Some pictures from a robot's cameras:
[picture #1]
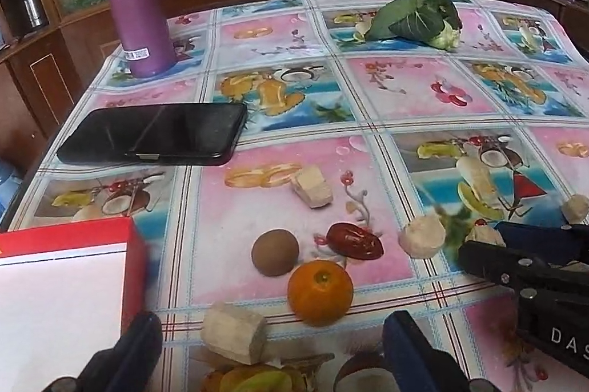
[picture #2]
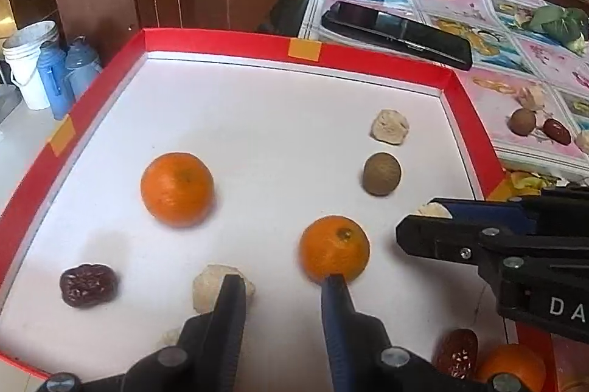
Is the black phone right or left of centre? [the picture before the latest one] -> left
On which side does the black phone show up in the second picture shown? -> right
